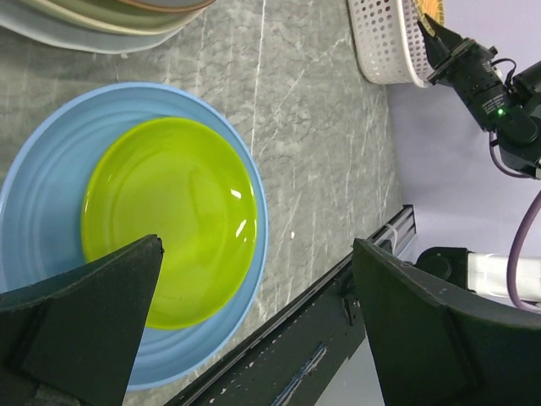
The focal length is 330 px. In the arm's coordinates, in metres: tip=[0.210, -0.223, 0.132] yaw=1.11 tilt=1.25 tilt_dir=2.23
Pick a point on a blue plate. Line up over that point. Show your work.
Blue plate: at (51, 169)
Going straight down, the gripper lands at: (119, 244)
Gap right in the image ≈ -0.048 m
Gap up in the image ≈ 0.041 m
Image right, in the arm's axes = (cos(yaw), sin(yaw)) = (cos(1.11), sin(1.11)) = (0.445, 0.896)
Image up, in the arm's axes = (-sin(yaw), cos(yaw)) = (-0.896, 0.445)
Move = gap right × image right + gap up × image up = -0.048 × (0.445, 0.896) + 0.041 × (-0.896, 0.445) = (-0.058, -0.025) m
New position = tip + move = (0.210, -0.223) + (-0.058, -0.025) = (0.152, -0.248) m
Length of the move = √((-0.058)² + (-0.025)²) = 0.063 m
Lined up to begin with (within 0.02 m)? 0.063 ≥ 0.02, so no
